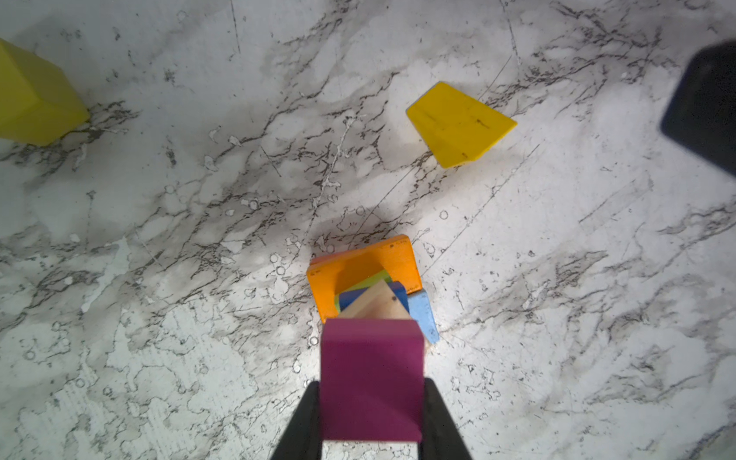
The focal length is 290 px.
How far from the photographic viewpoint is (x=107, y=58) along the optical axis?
0.522 ft

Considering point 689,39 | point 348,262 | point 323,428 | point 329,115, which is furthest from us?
point 689,39

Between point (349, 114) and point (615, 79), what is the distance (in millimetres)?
174

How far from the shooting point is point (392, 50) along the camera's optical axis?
176 mm

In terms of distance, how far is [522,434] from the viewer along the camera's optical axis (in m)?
0.210

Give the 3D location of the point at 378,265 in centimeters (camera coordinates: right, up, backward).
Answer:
(0.5, -1.8, -15.7)

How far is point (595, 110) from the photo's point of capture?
19.4 centimetres

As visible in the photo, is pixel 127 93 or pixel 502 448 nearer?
pixel 127 93

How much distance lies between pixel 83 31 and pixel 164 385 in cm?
19.3

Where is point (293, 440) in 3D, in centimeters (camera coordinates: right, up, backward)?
(-1.7, -4.6, -6.8)

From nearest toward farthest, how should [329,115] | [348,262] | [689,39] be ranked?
[348,262] → [329,115] → [689,39]

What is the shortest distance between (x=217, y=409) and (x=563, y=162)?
0.880 feet

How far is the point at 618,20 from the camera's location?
0.190m

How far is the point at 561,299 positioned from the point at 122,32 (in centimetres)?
30.7

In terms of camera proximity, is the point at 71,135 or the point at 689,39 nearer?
the point at 71,135

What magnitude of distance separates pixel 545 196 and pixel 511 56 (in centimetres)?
8.6

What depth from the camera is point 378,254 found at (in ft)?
0.513

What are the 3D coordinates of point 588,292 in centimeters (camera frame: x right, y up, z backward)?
(15.2, -4.0, -20.6)

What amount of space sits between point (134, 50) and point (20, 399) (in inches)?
7.94

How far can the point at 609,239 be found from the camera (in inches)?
8.02

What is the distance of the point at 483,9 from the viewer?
0.590ft

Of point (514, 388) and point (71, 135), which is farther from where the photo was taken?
point (514, 388)

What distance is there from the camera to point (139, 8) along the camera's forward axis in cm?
15.9
